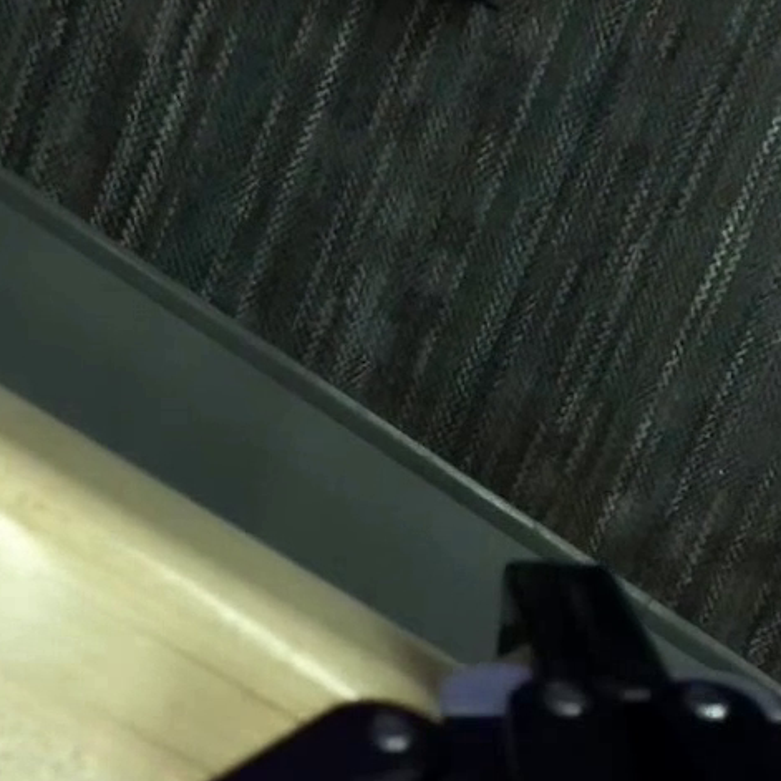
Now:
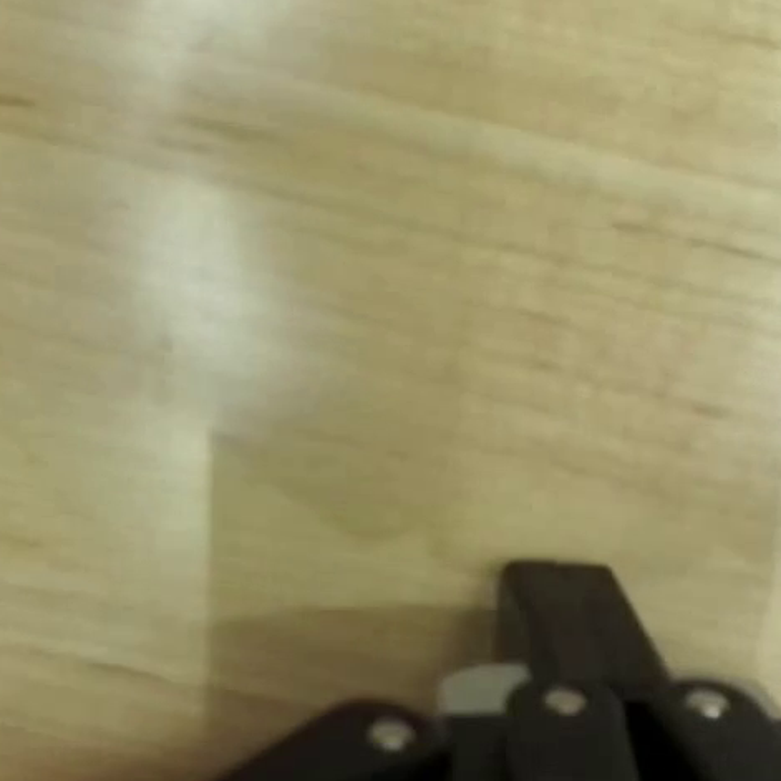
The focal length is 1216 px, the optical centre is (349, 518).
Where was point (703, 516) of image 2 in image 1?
out of view
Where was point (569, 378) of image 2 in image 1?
out of view
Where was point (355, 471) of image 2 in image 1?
out of view
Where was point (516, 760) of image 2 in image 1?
on the gripper
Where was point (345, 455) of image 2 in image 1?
out of view
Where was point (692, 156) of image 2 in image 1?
out of view
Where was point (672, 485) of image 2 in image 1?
out of view
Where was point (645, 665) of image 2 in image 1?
on the gripper
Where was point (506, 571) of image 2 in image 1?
moved
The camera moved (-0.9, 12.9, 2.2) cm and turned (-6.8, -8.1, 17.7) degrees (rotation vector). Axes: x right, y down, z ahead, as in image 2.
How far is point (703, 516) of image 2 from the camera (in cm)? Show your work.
Match in image 1: out of view, so can't triangulate
Estimated depth ≈ 16.6 cm
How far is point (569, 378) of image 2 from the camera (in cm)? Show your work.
Match in image 1: out of view, so can't triangulate
Estimated depth ≈ 16.1 cm
